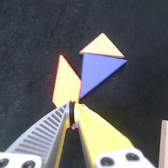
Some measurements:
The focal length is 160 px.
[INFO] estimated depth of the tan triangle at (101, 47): 17.0 centimeters.
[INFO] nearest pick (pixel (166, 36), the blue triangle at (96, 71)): The blue triangle at (96, 71).
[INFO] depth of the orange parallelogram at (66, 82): 15.9 centimeters.
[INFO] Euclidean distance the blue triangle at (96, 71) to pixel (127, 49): 4.8 centimeters.
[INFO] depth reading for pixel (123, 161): 7.2 centimeters.
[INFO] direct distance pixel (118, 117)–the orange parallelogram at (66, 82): 6.7 centimeters.
